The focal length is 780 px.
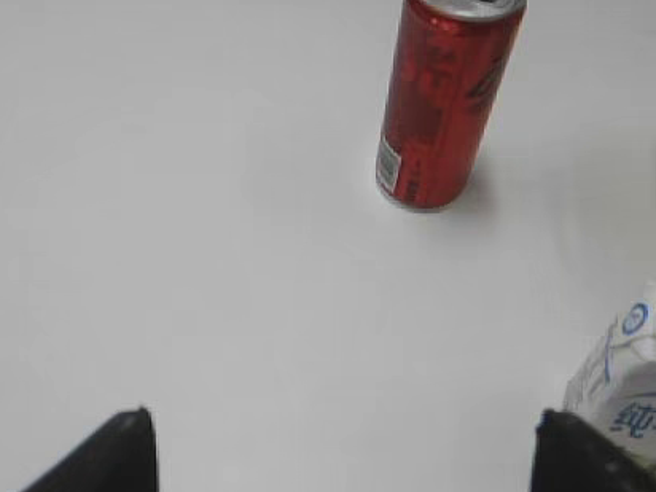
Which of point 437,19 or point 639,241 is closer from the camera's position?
point 437,19

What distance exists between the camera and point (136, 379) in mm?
388

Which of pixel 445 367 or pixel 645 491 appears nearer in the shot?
pixel 645 491

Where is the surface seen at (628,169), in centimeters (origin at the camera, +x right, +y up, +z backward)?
(19.0, 4.8, -49.7)

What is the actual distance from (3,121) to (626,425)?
0.379 meters

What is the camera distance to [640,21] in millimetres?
578

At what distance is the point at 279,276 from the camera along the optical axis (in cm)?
42.9

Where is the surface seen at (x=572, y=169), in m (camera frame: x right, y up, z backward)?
(0.153, 0.048, -0.493)

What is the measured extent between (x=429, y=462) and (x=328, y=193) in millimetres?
168

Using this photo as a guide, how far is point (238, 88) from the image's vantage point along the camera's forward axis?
0.502 meters

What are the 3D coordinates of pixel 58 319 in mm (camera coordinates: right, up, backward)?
(-138, -38, -402)

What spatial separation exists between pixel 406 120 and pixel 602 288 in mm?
150

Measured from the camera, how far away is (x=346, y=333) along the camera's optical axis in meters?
0.413

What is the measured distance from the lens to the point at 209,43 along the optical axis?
1.713 feet

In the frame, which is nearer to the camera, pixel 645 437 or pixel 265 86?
pixel 645 437

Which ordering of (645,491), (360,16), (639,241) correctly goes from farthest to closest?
(360,16), (639,241), (645,491)

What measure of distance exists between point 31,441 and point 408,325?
0.644 feet

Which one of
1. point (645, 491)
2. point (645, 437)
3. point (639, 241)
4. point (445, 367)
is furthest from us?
point (639, 241)

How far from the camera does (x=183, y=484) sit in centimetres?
36.3

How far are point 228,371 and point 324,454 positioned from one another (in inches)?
2.52

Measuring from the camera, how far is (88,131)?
47.1cm

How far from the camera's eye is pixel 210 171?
0.464 metres

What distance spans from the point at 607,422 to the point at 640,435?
0.67 inches
